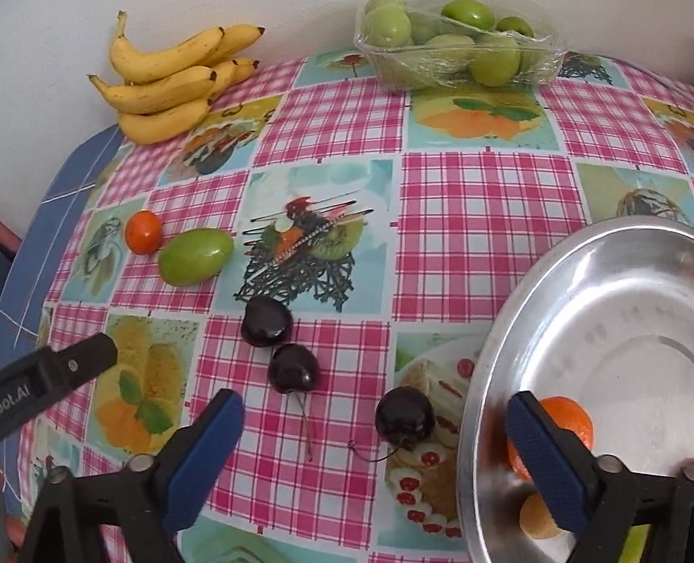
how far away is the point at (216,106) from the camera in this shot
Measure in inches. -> 13.9 inches
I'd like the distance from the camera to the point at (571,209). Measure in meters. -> 0.181 meters
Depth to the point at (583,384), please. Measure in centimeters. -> 13.8 centimeters
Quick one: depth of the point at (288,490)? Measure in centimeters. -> 15.5 centimeters
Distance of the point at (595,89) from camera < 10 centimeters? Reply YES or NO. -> NO
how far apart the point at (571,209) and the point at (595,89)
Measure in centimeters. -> 18.2 centimeters
